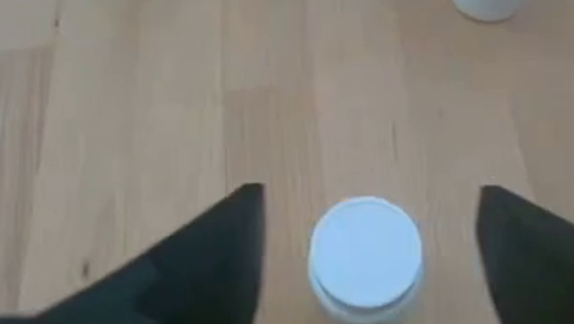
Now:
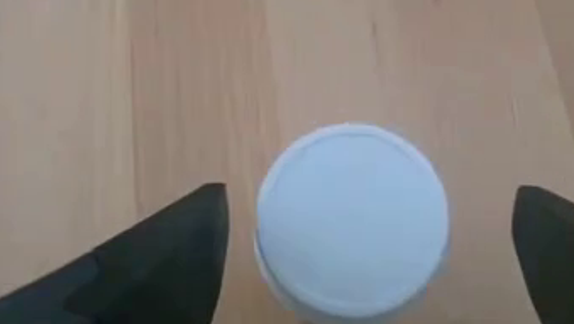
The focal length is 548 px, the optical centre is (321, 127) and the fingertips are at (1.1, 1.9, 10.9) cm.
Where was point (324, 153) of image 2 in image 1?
[349, 216]
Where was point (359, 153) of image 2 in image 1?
[369, 215]
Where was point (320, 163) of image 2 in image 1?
[344, 220]
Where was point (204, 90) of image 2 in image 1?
[273, 175]
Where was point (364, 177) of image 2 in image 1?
[372, 229]
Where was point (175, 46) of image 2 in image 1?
[254, 143]
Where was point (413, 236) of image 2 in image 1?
[400, 262]
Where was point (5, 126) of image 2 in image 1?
[139, 195]
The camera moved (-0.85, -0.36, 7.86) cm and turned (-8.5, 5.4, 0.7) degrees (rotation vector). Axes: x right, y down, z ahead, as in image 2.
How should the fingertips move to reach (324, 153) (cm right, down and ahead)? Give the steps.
Same point in image 1: (349, 216)
Lens distortion: small
Without the rotation = (349, 216) rotated by (8.5, -5.4, -0.7) degrees = (298, 134)
Parallax in x = 298 - 324 = -26 px
Pixels from centre = 298 - 321 = -23 px
Depth = (focal length * move right - pixels from centre * move ahead) / parallax = (548 * (-0.85) - (-23) * 7.86) / (-26) = (-465.8 - (-180.78)) / (-26) = -285.02 / (-26) = 11.0 cm
Right of the camera = (x - centre x) * depth / focal length = (324 - 321) * 11.0 / 548 = 0.1 cm
Down from the camera = (y - centre y) * depth / focal length = (153 - 127) * 11.0 / 548 = 0.5 cm
From the fingertips = (right, down, depth) - fingertips = (0.1, 0.5, 11.0) - (1.1, 1.9, 10.9) = (-1.0, -1.4, 0.1) cm
If I closed now, would that point be between the fingertips? maybe
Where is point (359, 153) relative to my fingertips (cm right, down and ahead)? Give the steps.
Same point in image 1: (369, 215)
Lens distortion: small
Without the rotation = (369, 215) rotated by (8.5, -5.4, -0.7) degrees = (317, 132)
Parallax in x = 317 - 359 = -42 px
Pixels from centre = 317 - 321 = -4 px
Depth = (focal length * move right - pixels from centre * move ahead) / parallax = (548 * (-0.85) - (-4) * 7.86) / (-42) = (-465.8 - (-31.44)) / (-42) = -434.36 / (-42) = 10.3 cm
Right of the camera = (x - centre x) * depth / focal length = (359 - 321) * 10.3 / 548 = 0.7 cm
Down from the camera = (y - centre y) * depth / focal length = (153 - 127) * 10.3 / 548 = 0.5 cm
From the fingertips = (right, down, depth) - fingertips = (0.7, 0.5, 10.3) - (1.1, 1.9, 10.9) = (-0.4, -1.4, -0.6) cm
If I closed now, would that point be between the fingertips? maybe
